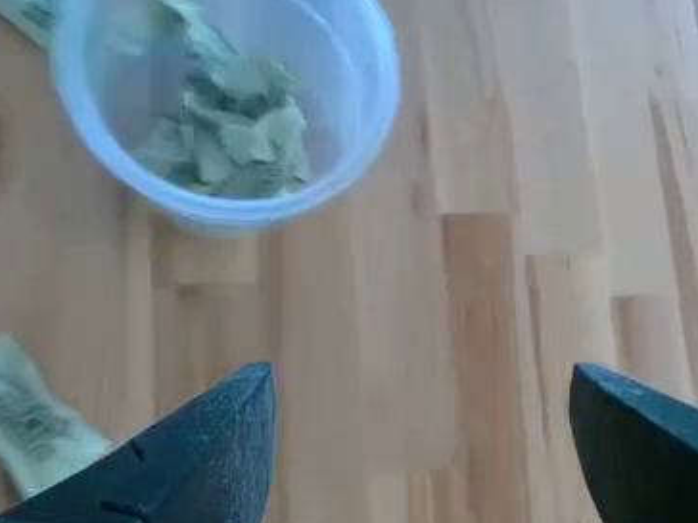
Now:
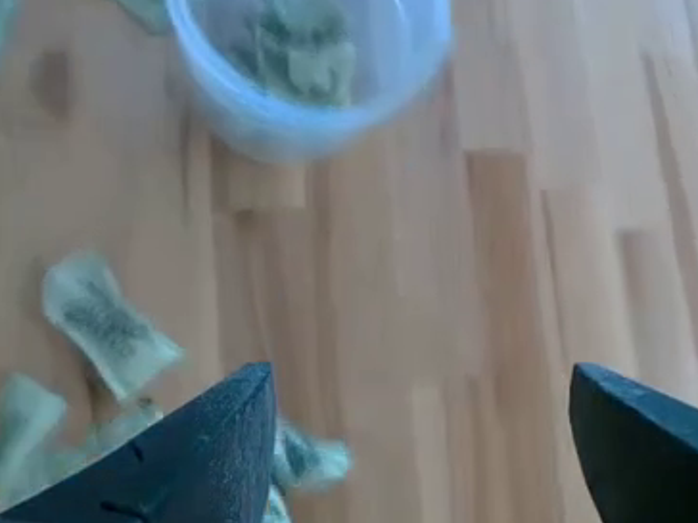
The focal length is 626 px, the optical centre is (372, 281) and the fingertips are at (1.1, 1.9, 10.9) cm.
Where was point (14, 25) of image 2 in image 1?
out of view
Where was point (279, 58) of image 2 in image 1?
[214, 129]
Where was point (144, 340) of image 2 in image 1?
[67, 438]
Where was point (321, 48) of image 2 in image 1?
[261, 118]
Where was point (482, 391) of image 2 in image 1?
[452, 482]
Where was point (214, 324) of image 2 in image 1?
[148, 415]
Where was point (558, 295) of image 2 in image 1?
[543, 373]
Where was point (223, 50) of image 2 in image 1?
[142, 134]
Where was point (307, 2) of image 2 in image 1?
[248, 64]
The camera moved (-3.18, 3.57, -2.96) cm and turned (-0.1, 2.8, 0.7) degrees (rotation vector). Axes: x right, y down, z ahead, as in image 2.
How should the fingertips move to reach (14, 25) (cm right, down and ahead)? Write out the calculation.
In image 1: out of view, so can't triangulate
Depth ≈ 26.8 cm
Right of the camera ≈ -15.5 cm
Down from the camera ≈ -11.1 cm
Offset = (right, down, depth) − fingertips = (-15.5, -11.1, 26.8) − (1.1, 1.9, 10.9) = (-16.6, -13.0, 15.9) cm
Between the fingers? no
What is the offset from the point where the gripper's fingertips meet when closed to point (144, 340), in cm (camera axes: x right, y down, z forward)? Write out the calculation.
In image 1: (67, 438)
Lens distortion: small
Without the rotation = (67, 438) rotated by (0.1, -2.8, -0.7) degrees = (30, 445)
Parallax in x = 30 − 144 = -114 px
Pixels from centre = 30 − 372 = -342 px
Depth = (focal length × move right − pixels from centre × move ahead) ÷ parallax = (626 × (-3.18) − (-342) × (-2.96)) ÷ (-114) = (-1990.68 − 1012.32) ÷ (-114) = -3003 ÷ (-114) = 26.3 cm
Right of the camera = (x − centre x) × depth ÷ focal length = (144 − 372) × 26.3 ÷ 626 = -9.6 cm
Down from the camera = (y − centre y) × depth ÷ focal length = (340 − 281) × 26.3 ÷ 626 = 2.5 cm
Offset = (right, down, depth) − fingertips = (-9.6, 2.5, 26.3) − (1.1, 1.9, 10.9) = (-10.7, 0.6, 15.4) cm
Between the fingers? no
